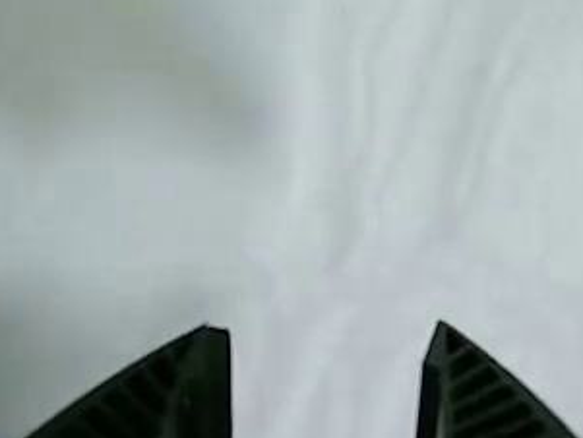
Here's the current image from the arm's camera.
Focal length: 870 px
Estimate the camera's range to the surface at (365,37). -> It's roughly 14.9 cm from the lens.
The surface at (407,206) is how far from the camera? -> Roughly 16.1 cm from the viewpoint.
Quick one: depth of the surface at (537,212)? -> It's roughly 16.1 cm from the lens.
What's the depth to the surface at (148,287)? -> Around 16.6 cm.
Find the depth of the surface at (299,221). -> The camera is 16.1 cm from the surface at (299,221).
